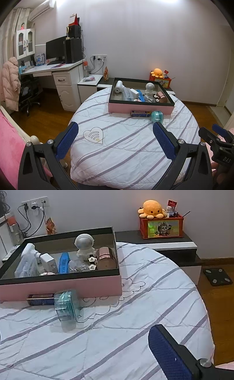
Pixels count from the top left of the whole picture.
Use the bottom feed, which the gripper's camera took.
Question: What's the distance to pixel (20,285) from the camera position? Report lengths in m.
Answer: Somewhere near 0.325 m.

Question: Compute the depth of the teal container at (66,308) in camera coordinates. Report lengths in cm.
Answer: Around 28.1 cm.

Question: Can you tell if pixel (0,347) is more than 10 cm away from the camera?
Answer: Yep

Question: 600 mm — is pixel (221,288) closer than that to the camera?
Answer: Nope

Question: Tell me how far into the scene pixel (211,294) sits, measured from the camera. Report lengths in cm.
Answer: The depth is 136.3 cm.

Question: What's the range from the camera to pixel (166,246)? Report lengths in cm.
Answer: Roughly 119.5 cm from the viewpoint.

